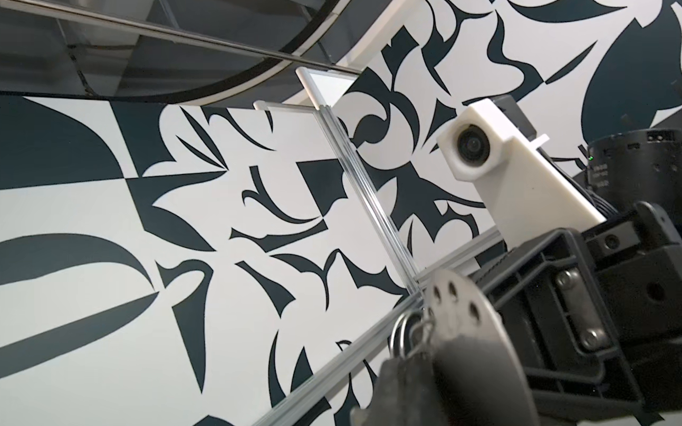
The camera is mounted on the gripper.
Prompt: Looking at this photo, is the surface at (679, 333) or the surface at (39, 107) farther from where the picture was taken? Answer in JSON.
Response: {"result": "surface at (39, 107)"}

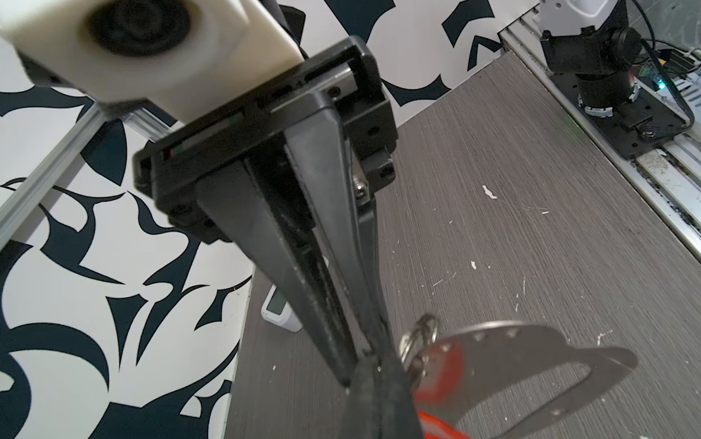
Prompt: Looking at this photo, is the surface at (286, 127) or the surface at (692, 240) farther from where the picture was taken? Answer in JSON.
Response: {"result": "surface at (692, 240)"}

